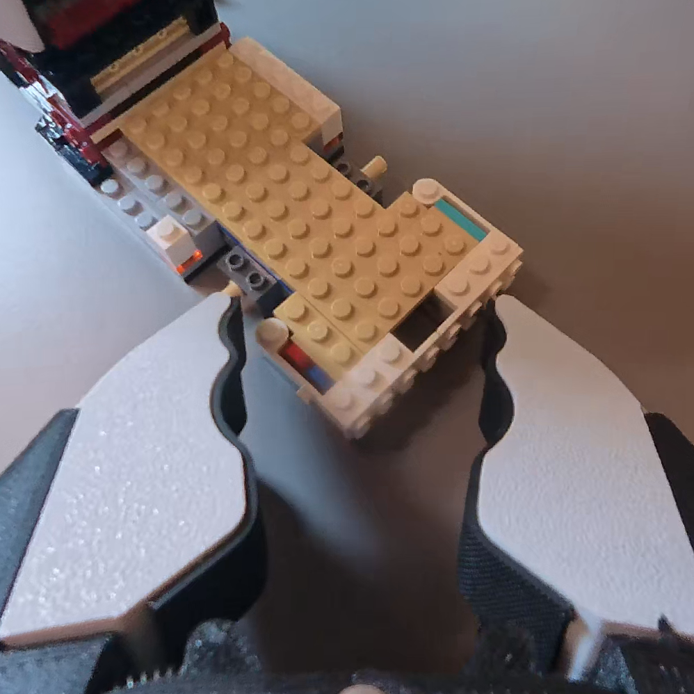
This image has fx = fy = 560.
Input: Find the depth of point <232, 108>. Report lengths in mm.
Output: 155 millimeters, roughly.
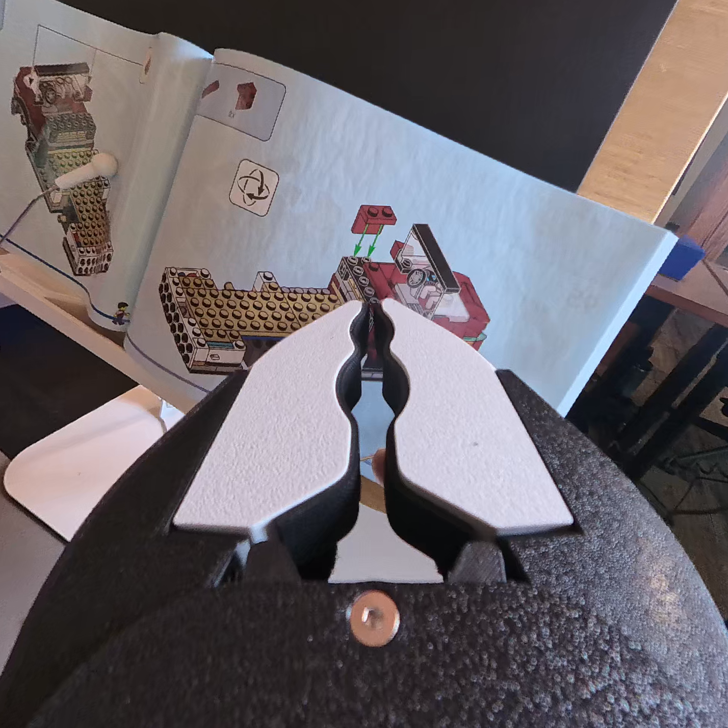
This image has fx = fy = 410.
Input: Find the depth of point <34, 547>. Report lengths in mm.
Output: 271 millimeters, roughly.
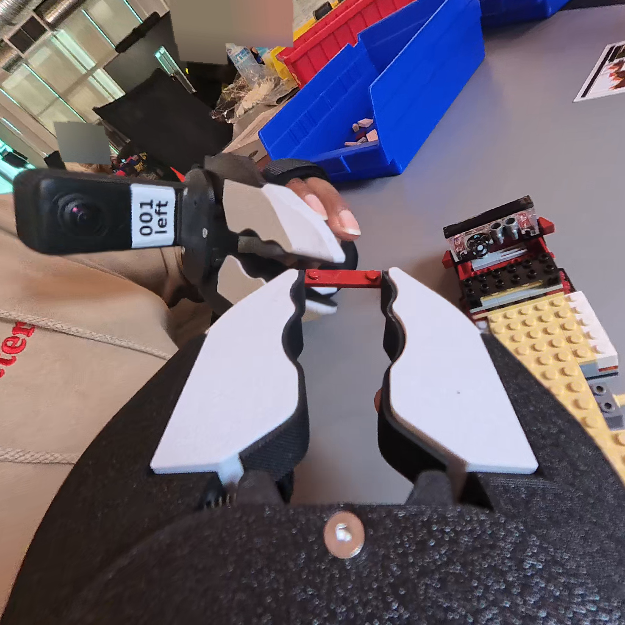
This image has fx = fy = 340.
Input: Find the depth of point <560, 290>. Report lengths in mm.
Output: 171 millimeters, roughly.
